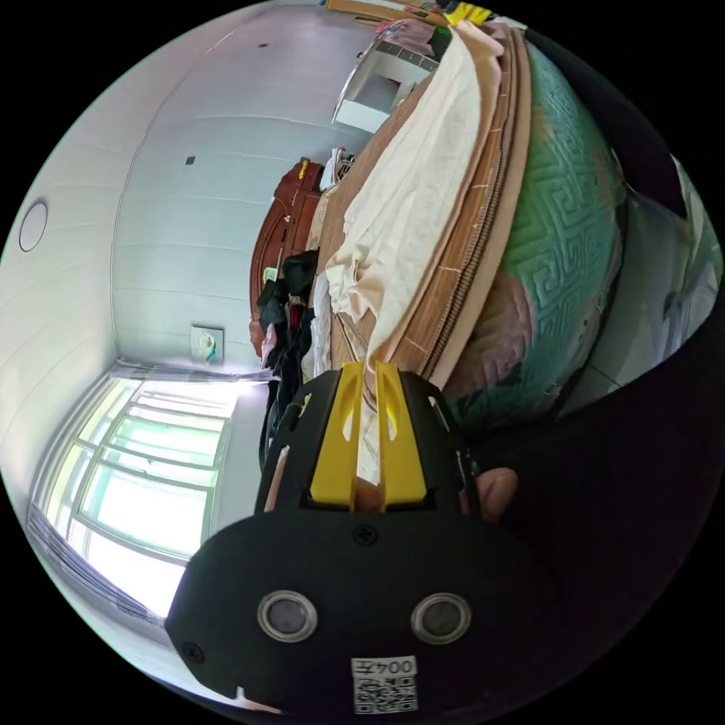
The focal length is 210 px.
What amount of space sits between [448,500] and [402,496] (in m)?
0.01

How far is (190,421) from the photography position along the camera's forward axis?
1970mm

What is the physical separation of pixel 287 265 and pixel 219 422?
1903 mm

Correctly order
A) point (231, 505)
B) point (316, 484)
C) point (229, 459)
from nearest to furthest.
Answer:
point (316, 484) → point (231, 505) → point (229, 459)

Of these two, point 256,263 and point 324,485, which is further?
point 256,263

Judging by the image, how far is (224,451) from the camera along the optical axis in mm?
1840

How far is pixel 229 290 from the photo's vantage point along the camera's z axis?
83.27 inches

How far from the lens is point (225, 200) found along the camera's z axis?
1.52 metres

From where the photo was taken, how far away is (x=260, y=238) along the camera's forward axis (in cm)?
186.9

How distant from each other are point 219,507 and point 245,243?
103.40 inches

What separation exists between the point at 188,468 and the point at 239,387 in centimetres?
131.7

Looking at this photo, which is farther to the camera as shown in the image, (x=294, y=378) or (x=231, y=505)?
(x=231, y=505)

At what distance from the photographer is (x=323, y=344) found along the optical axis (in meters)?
0.72

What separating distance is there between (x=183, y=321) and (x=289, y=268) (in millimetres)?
1713

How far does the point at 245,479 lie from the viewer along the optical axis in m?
1.66

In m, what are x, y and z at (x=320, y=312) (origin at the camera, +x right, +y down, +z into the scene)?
(-0.160, -0.213, 0.750)

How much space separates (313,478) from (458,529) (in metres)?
0.05

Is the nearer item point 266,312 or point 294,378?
point 294,378

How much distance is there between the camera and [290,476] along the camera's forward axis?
2.50 inches

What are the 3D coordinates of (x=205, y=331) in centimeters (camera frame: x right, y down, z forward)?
(-204.3, -50.9, 225.8)

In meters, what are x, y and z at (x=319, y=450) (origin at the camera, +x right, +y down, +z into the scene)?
(-0.016, 0.029, 0.073)

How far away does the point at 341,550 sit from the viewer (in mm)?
42

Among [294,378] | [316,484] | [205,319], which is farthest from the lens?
[205,319]
